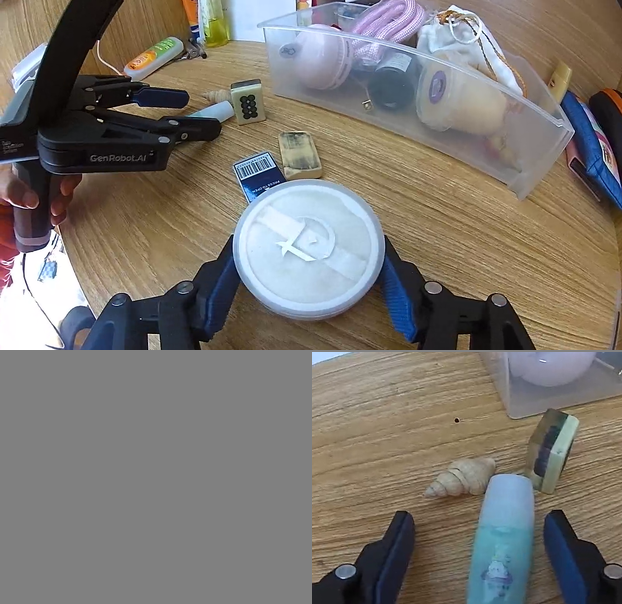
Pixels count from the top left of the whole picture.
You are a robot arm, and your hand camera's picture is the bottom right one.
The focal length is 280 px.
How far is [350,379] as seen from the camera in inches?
8.27

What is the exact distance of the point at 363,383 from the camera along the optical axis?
205 mm

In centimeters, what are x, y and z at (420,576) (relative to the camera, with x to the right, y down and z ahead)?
(-2.1, 4.5, 12.2)

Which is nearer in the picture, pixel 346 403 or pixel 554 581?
pixel 554 581

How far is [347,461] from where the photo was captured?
16.2 centimetres

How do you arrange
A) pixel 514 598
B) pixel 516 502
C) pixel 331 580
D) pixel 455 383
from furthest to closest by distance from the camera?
pixel 455 383 > pixel 516 502 > pixel 514 598 > pixel 331 580

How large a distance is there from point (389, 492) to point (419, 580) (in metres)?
0.051

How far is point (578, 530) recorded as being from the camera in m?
0.126

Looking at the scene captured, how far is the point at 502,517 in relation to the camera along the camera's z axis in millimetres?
119

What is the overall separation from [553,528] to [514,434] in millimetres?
74

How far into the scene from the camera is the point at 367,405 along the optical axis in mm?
189

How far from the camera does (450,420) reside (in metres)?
0.173

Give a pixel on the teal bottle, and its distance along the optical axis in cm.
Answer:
[501, 557], 11.0 cm

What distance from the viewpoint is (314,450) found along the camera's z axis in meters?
0.171

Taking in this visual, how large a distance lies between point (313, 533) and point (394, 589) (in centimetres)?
7.8

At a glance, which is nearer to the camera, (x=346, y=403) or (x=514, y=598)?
(x=514, y=598)

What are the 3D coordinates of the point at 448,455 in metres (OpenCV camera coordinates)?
(-0.010, -0.013, 0.158)

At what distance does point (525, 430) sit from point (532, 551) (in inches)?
3.00
